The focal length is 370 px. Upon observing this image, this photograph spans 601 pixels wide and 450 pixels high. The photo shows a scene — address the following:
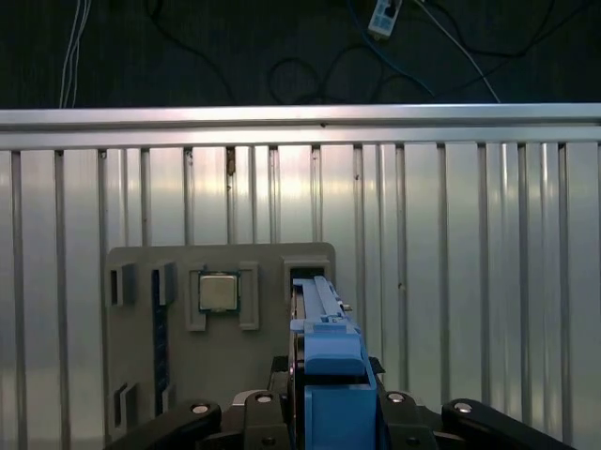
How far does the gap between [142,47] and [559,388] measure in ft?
4.408

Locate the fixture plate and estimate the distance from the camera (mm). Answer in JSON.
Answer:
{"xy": [131, 374], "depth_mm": 339}

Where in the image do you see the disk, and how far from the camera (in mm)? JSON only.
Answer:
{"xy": [325, 329], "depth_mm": 129}

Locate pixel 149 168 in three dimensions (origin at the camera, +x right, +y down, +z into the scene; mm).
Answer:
(-141, -59, 351)

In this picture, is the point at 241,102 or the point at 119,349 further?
the point at 241,102

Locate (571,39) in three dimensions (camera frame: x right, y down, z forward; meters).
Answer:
(0.906, -0.636, 1.225)

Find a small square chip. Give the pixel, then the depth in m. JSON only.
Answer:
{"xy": [217, 292], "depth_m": 0.327}

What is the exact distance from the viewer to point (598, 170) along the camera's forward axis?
0.359 meters

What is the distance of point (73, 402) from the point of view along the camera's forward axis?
34.4cm

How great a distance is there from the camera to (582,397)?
356 millimetres

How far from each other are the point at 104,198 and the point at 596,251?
18.76 inches

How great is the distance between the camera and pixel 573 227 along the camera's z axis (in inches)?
14.07

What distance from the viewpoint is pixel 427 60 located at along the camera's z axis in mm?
1208

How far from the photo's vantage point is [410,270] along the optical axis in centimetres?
35.3

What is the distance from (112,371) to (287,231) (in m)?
0.207

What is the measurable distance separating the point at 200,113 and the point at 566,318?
404 millimetres

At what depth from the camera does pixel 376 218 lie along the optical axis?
0.354 meters

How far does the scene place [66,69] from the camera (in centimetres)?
118.2

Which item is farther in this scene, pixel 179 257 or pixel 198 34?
pixel 198 34
